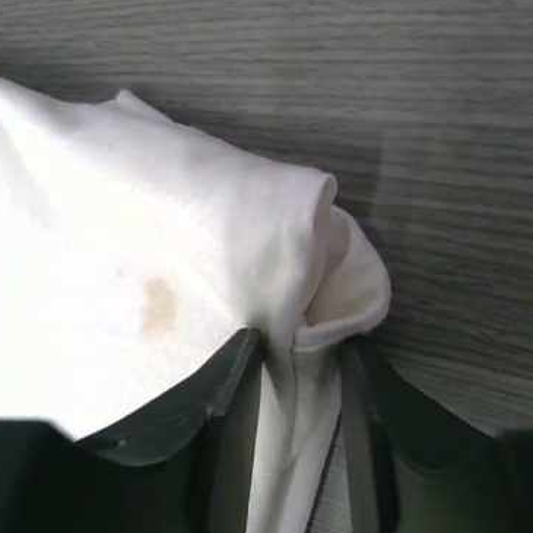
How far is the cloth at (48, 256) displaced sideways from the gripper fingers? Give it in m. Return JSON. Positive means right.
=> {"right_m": -0.08}
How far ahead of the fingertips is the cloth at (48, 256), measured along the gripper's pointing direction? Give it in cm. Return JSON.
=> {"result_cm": 4}
